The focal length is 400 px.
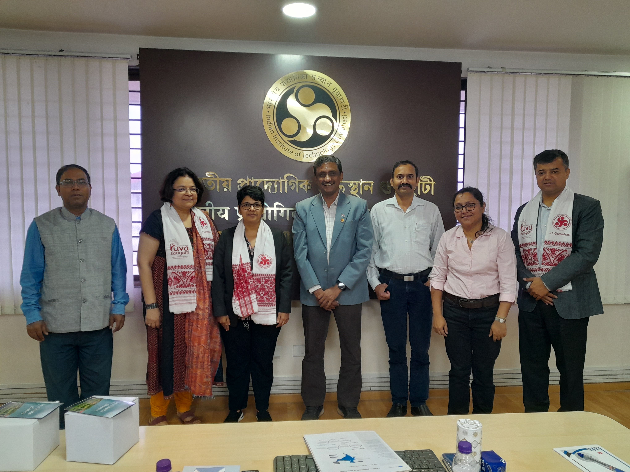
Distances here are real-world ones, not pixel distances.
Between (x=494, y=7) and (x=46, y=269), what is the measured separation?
10.4ft

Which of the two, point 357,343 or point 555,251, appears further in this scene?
point 357,343

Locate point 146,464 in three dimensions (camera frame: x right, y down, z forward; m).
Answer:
(-0.50, 0.68, 1.20)

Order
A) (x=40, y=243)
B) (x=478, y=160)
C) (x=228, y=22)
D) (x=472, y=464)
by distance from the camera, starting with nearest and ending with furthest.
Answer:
(x=472, y=464) → (x=40, y=243) → (x=228, y=22) → (x=478, y=160)

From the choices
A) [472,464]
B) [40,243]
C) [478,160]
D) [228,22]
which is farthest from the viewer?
[478,160]

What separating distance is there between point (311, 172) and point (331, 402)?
181 centimetres

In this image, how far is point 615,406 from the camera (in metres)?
3.13

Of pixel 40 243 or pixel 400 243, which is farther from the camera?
pixel 400 243

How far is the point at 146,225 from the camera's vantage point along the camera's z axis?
8.57ft

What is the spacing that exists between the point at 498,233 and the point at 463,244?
0.69 feet

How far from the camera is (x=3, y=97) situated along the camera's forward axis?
2.88 meters

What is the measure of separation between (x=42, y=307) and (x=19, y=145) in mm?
1354

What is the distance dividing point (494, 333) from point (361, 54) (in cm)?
230

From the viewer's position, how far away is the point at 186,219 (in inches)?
107

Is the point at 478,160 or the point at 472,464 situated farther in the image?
the point at 478,160

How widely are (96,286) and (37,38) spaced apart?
197cm

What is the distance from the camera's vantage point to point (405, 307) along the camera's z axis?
9.50 feet

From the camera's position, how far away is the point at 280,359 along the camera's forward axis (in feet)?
10.6

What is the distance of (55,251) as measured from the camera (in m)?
2.29

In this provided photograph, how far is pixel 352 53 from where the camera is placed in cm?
320

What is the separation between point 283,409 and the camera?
9.89 ft

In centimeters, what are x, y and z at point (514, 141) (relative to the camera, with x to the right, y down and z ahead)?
(163, -77, 329)

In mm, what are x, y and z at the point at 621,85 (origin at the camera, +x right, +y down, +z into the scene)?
(2559, -1255, 3367)
